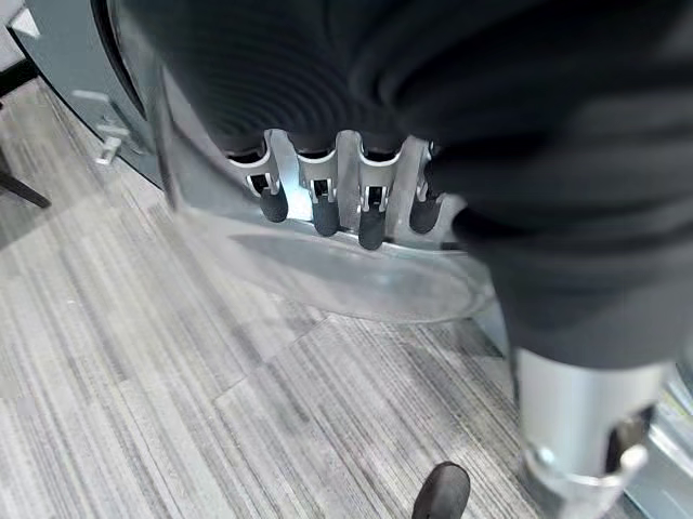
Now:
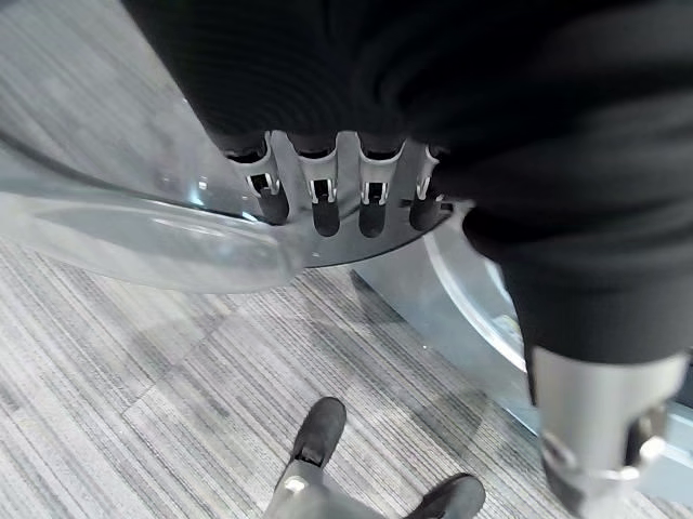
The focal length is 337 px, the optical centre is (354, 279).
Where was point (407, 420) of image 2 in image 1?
[493, 465]
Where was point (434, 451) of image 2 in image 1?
[521, 506]
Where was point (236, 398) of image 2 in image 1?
[318, 405]
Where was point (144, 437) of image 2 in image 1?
[230, 426]
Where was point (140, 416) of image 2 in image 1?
[229, 405]
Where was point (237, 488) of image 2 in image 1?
[309, 496]
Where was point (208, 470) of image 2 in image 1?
[283, 472]
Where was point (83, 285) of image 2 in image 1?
[195, 275]
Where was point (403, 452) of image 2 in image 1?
[485, 500]
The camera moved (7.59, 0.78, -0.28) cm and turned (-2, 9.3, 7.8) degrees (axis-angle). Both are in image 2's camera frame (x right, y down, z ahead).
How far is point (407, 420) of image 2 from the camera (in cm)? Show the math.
Match in image 1: (493, 465)
Lens distortion: small
Corrected for the turn = (493, 465) rotated by (2, -9.3, -7.8) degrees = (452, 425)
Parallax in x = 452 - 407 = 45 px
Pixels from centre = 452 - 354 = 98 px
Depth = (focal length * move right - pixels from centre * move ahead) / parallax = (337 * 7.59 - 98 * (-0.28)) / 45 = (2557.83 - (-27.44)) / 45 = 2585.27 / 45 = 57.5 cm
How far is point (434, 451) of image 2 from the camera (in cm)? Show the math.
Match in image 1: (521, 506)
Lens distortion: small
Corrected for the turn = (521, 506) rotated by (2, -9.3, -7.8) degrees = (480, 456)
Parallax in x = 480 - 434 = 46 px
Pixels from centre = 480 - 354 = 126 px
Depth = (focal length * move right - pixels from centre * move ahead) / parallax = (337 * 7.59 - 126 * (-0.28)) / 46 = (2557.83 - (-35.28)) / 46 = 2593.11 / 46 = 56.4 cm
